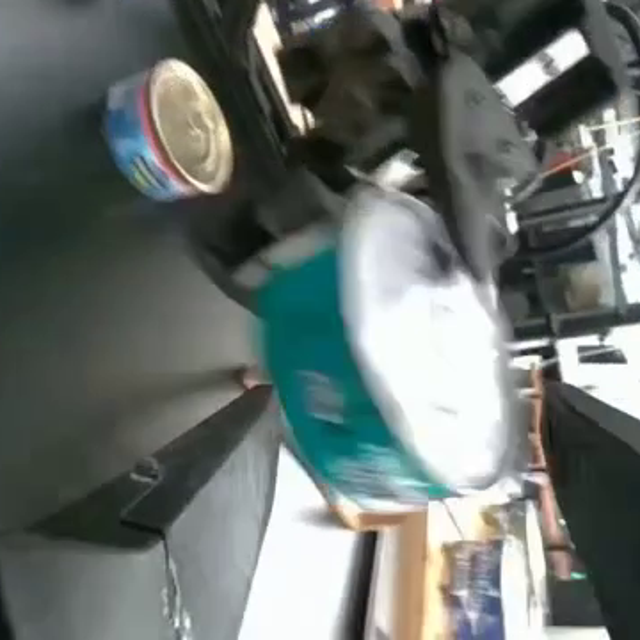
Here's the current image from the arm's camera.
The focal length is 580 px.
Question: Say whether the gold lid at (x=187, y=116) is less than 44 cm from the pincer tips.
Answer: Yes

